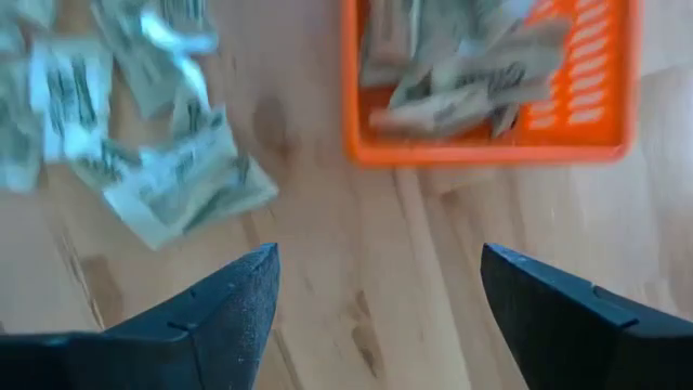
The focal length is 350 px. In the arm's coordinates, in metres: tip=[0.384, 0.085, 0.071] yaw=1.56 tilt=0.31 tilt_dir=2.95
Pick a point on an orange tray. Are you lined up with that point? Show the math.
Orange tray: at (574, 129)
Where the gripper would land: (362, 222)
Gap right in the picture ≈ 0.093 m
Gap up in the picture ≈ 0.046 m
Picture right, in the arm's axes = (cos(yaw), sin(yaw)) = (cos(1.56), sin(1.56)) = (0.011, 1.000)
Picture up, in the arm's axes = (-sin(yaw), cos(yaw)) = (-1.000, 0.011)
Move = gap right × picture right + gap up × picture up = 0.093 × (0.011, 1.000) + 0.046 × (-1.000, 0.011) = (-0.045, 0.094) m
New position = tip + move = (0.384, 0.085) + (-0.045, 0.094) = (0.339, 0.179) m
Distance to move = √((-0.045)² + 0.094²) = 0.104 m
Lined up (within 0.02 m)? 0.104 ≥ 0.02, so no
